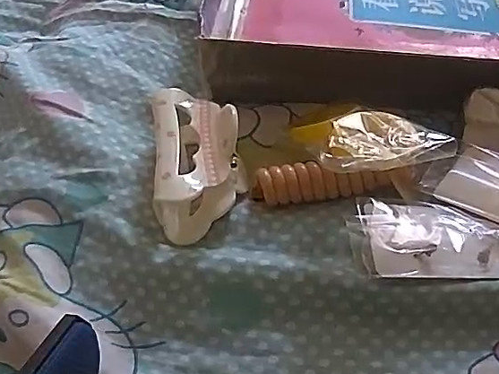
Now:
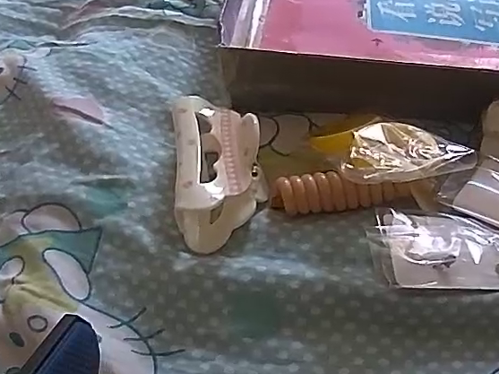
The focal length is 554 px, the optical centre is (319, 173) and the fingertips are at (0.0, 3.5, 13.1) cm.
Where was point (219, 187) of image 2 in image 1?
[197, 178]
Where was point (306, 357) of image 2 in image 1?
[286, 348]
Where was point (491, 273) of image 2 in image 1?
[473, 261]
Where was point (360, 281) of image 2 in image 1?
[340, 271]
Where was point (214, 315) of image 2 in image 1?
[193, 307]
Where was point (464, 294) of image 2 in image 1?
[445, 283]
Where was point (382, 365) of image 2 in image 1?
[362, 356]
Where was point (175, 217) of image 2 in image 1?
[154, 209]
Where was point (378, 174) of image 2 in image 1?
[356, 163]
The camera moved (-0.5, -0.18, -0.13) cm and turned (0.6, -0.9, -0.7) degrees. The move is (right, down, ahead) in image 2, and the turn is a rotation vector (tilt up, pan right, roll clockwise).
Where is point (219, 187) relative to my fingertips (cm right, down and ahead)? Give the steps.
Same point in image 1: (197, 178)
Lens distortion: small
Without the rotation = (197, 178) rotated by (-0.6, 0.9, 0.7) degrees = (206, 182)
Parallax in x = 206 - 219 = -13 px
Pixels from centre = 206 - 319 = -113 px
Depth = (focal length * move right - pixels from centre * move ahead) / parallax = (554 * (-0.5) - (-113) * (-0.13)) / (-13) = (-277 - 14.69) / (-13) = -291.69 / (-13) = 22.4 cm
Right of the camera = (x - centre x) * depth / focal length = (219 - 319) * 22.4 / 554 = -4.0 cm
Down from the camera = (y - centre y) * depth / focal length = (187 - 173) * 22.4 / 554 = 0.6 cm
Offset = (right, down, depth) - fingertips = (-4.0, 0.6, 22.4) - (0.0, 3.5, 13.1) = (-4.0, -2.9, 9.3) cm
Would the fingertips close on that exact spot? no
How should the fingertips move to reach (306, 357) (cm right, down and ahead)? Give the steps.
Same point in image 1: (286, 348)
Lens distortion: small
Without the rotation = (286, 348) rotated by (-0.6, 0.9, 0.7) degrees = (292, 354)
Parallax in x = 292 - 306 = -14 px
Pixels from centre = 292 - 319 = -27 px
Depth = (focal length * move right - pixels from centre * move ahead) / parallax = (554 * (-0.5) - (-27) * (-0.13)) / (-14) = (-277 - 3.51) / (-14) = -280.51 / (-14) = 20.0 cm
Right of the camera: about -0.5 cm
Down from the camera: about 7.0 cm
Offset = (right, down, depth) - fingertips = (-0.5, 7.0, 20.0) - (0.0, 3.5, 13.1) = (-0.5, 3.5, 6.9) cm
Would the fingertips close on that exact spot? no
